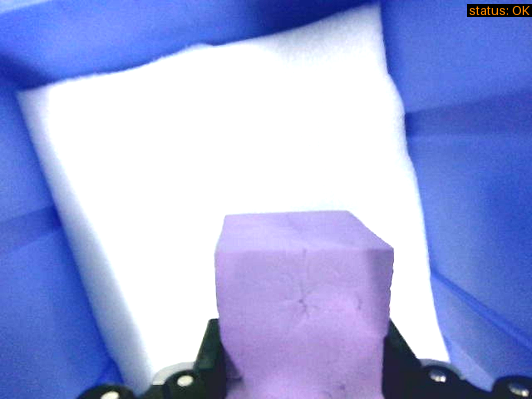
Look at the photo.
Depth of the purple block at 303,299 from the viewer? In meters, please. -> 0.13
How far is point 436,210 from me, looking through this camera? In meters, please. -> 0.18
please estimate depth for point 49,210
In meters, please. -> 0.19
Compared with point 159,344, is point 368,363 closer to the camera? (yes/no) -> yes
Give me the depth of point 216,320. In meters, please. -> 0.14
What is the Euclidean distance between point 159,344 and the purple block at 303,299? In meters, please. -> 0.12
